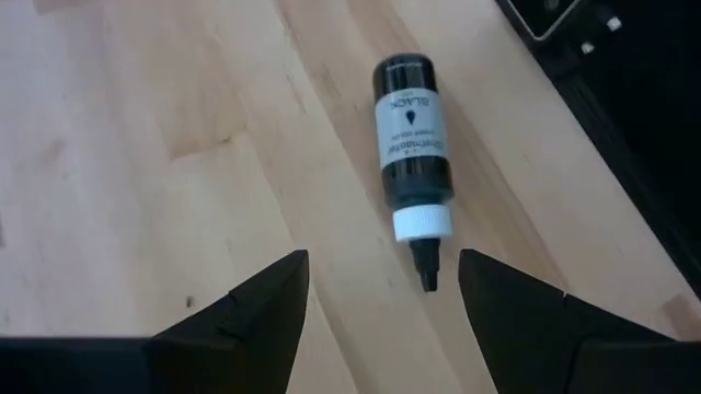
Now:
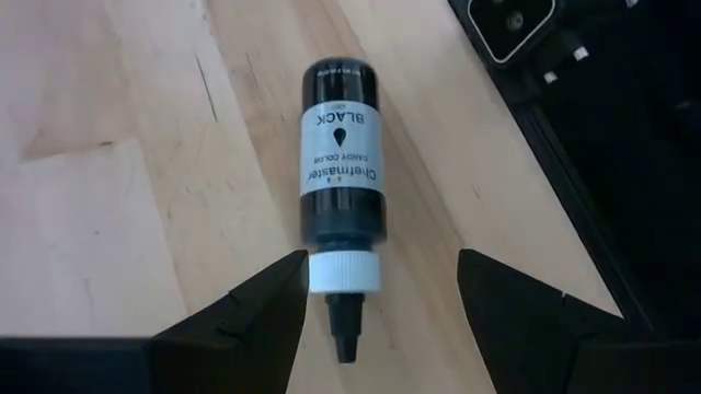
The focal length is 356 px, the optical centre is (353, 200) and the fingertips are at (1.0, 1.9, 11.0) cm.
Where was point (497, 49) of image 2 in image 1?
[536, 29]
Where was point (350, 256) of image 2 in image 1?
[426, 209]
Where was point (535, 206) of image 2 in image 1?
[579, 164]
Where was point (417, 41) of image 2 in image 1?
[463, 29]
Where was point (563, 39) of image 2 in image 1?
[596, 12]
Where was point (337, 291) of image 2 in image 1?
[418, 237]
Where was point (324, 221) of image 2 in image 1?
[403, 184]
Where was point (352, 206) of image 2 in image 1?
[424, 170]
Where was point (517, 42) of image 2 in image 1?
[554, 19]
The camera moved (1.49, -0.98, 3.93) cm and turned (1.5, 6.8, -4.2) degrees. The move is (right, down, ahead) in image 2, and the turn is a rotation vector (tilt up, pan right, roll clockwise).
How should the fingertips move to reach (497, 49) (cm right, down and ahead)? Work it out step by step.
Match in image 1: (536, 29)
Lens distortion: small
Corrected for the turn = (536, 29) rotated by (-1.5, -6.8, 4.2) degrees = (494, 60)
Disparity in y = 60 - 49 = 11 px
Pixels from centre = 60 - 200 = -140 px
Depth = (focal length × move down - pixels from centre × move ahead) / disparity = (356 × (-0.98) - (-140) × 3.93) / 11 = (-348.88 - (-550.2)) / 11 = 201.32 / 11 = 18.3 cm
Right of the camera = (x - centre x) × depth / focal length = (497 - 353) × 18.3 / 356 = 7.4 cm
Down from the camera = (y - centre y) × depth / focal length = (49 - 200) × 18.3 / 356 = -7.8 cm
From the fingertips = (right, down, depth) - fingertips = (7.4, -7.8, 18.3) - (1.0, 1.9, 11.0) = (6.4, -9.7, 7.3) cm
Between the fingers? no
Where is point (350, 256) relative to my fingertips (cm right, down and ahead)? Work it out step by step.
Match in image 1: (426, 209)
Lens distortion: small
Corrected for the turn = (426, 209) rotated by (-1.5, -6.8, 4.2) degrees = (382, 222)
Disparity in y = 222 - 256 = -34 px
Pixels from centre = 222 - 200 = 22 px
Depth = (focal length × move down - pixels from centre × move ahead) / disparity = (356 × (-0.98) - 22 × 3.93) / (-34) = (-348.88 - 86.46) / (-34) = -435.34 / (-34) = 12.8 cm
Right of the camera = (x - centre x) × depth / focal length = (350 - 353) × 12.8 / 356 = -0.1 cm
Down from the camera = (y - centre y) × depth / focal length = (256 - 200) × 12.8 / 356 = 2.0 cm
From the fingertips = (right, down, depth) - fingertips = (-0.1, 2.0, 12.8) - (1.0, 1.9, 11.0) = (-1.1, 0.1, 1.8) cm
Between the fingers? no
